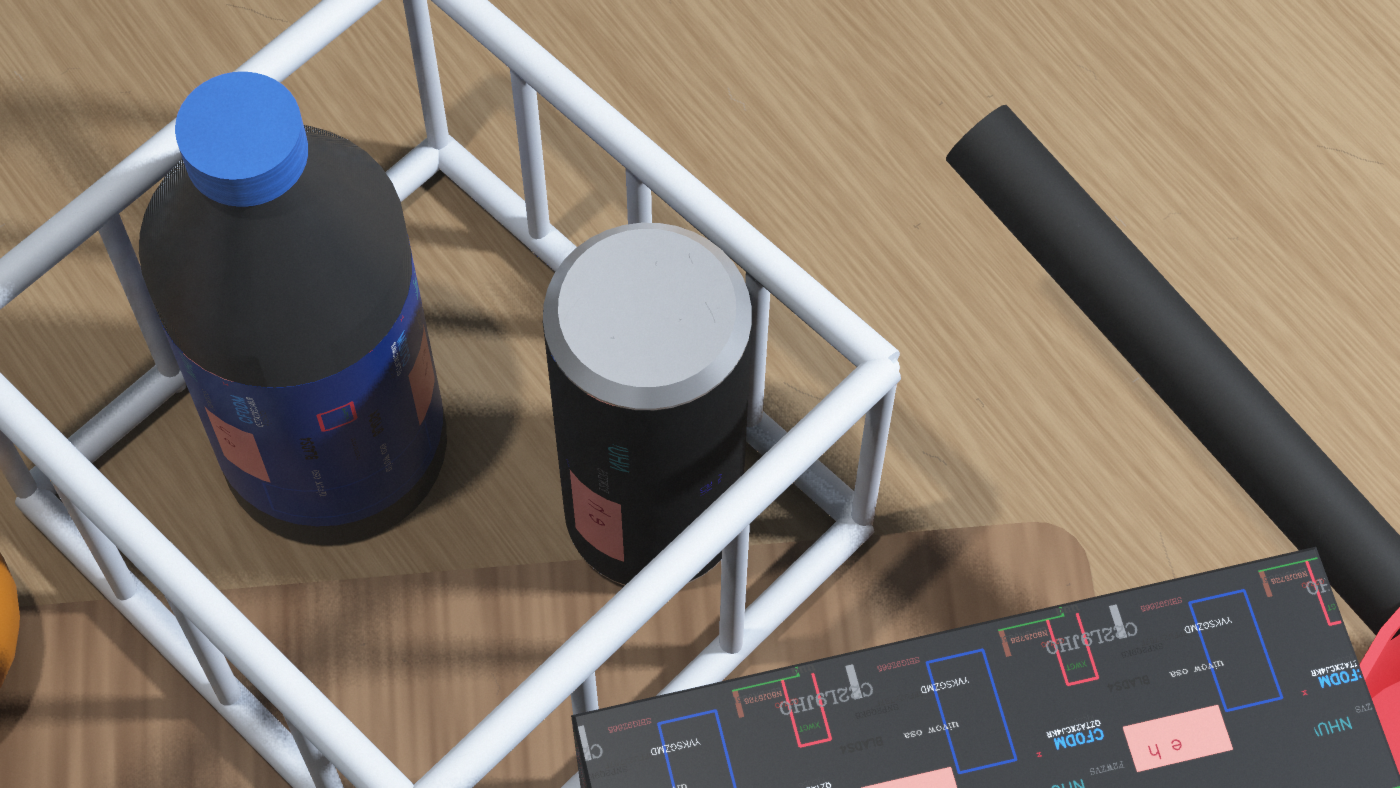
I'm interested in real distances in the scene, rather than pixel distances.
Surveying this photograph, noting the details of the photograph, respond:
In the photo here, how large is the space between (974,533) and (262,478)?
0.690ft

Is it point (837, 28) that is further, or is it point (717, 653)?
point (837, 28)

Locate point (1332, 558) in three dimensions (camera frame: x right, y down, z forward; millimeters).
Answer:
(163, 43, 664)

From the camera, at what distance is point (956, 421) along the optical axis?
783 mm

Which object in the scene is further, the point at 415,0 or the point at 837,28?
the point at 837,28

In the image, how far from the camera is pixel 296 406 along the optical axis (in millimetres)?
675

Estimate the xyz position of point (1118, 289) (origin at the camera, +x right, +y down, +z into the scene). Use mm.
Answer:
(110, -27, 674)

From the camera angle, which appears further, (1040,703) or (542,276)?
(542,276)

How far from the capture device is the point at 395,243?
659 millimetres

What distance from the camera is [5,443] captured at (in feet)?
2.379

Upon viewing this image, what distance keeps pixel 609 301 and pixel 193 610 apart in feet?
0.421

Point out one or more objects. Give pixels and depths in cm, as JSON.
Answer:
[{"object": "bottle", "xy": [294, 315], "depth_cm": 64.3}]

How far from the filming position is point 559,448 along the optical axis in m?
0.704

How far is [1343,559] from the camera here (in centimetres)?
66.2

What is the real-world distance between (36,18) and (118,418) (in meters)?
0.157

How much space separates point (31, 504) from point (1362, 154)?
0.429m

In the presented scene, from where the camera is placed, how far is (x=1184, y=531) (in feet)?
2.519

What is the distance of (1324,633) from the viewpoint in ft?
1.718
